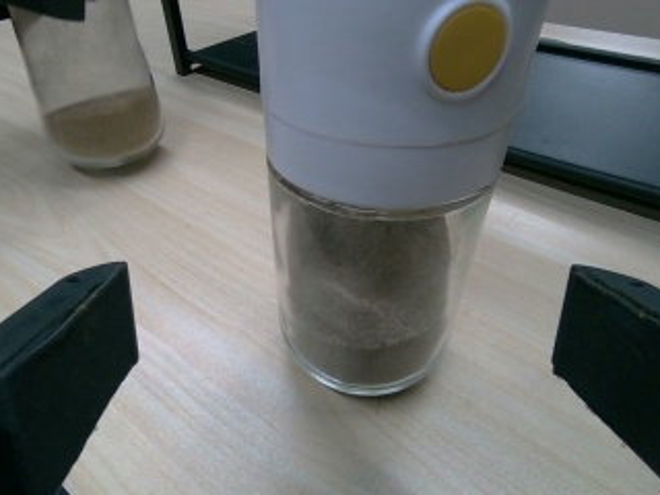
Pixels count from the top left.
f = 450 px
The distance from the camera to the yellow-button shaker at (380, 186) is 9 centimetres.
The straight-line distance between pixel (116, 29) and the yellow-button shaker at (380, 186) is 19 centimetres.
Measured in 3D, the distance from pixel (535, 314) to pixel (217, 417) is 13 centimetres.
